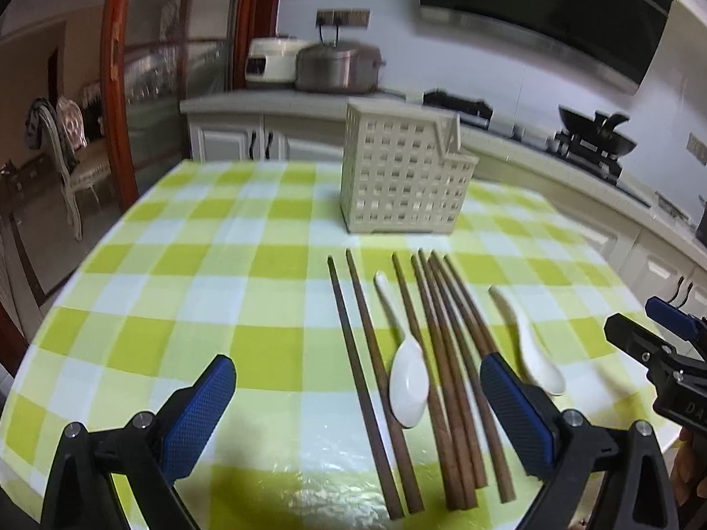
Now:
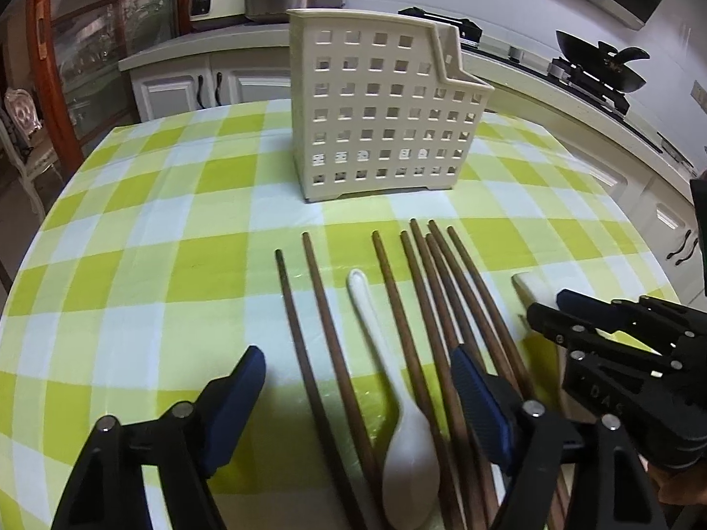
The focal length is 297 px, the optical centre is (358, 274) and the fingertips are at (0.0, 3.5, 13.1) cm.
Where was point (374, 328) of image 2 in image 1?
[391, 303]
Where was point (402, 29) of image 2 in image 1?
[418, 121]
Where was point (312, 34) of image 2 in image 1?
[364, 122]
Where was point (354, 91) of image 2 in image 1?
[387, 159]
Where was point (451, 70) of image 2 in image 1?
[453, 147]
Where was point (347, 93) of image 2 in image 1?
[382, 160]
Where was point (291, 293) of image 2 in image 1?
[337, 280]
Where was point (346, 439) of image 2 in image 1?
[368, 363]
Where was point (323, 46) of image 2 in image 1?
[370, 129]
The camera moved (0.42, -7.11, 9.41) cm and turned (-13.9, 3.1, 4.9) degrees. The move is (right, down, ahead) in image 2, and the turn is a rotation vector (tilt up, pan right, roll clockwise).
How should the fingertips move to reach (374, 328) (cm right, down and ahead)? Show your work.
Same point in image 1: (391, 303)
Lens distortion: small
With the camera's turn undone = (391, 303) rotated by (13.9, -3.1, -4.9) degrees = (374, 228)
Shift in y = 228 - 328 = -100 px
Pixels from centre = 228 - 274 = -46 px
Depth = (focal length * move down - pixels from centre * move ahead) / shift = (297 * (-7.11) - (-46) * 9.41) / (-100) = (-2111.67 - (-432.86)) / (-100) = -1678.81 / (-100) = 16.8 cm
Right of the camera = (x - centre x) * depth / focal length = (374 - 358) * 16.8 / 297 = 0.9 cm
Down from the camera = (y - centre y) * depth / focal length = (328 - 274) * 16.8 / 297 = 3.1 cm
Offset = (right, down, depth) - fingertips = (0.9, 3.1, 16.8) - (0.0, 3.5, 13.1) = (0.9, -0.4, 3.7) cm
Between the fingers? no
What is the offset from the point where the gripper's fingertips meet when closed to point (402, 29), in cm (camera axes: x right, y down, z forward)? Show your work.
Same point in image 1: (418, 121)
Lens distortion: too large to triangulate
Depth by eye ≈ 13.2 cm
Right of the camera ≈ 2.7 cm
Down from the camera ≈ -14.8 cm
Offset = (right, down, depth) - fingertips = (2.7, -14.8, 13.2) - (0.0, 3.5, 13.1) = (2.7, -18.3, 0.1) cm
Between the fingers? no
